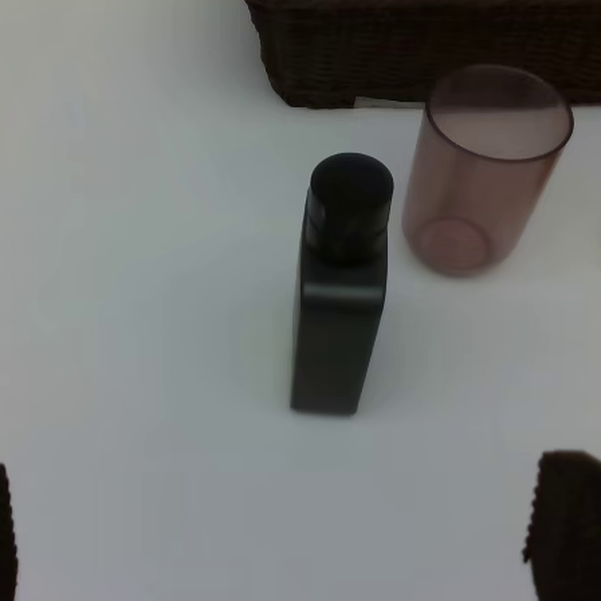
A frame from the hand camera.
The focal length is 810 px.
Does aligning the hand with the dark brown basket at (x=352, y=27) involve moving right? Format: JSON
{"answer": true}
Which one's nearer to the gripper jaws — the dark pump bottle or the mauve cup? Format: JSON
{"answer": "dark pump bottle"}
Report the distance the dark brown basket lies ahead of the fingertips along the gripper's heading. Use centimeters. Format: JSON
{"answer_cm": 36.1}
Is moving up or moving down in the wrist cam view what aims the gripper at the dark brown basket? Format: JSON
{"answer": "up"}
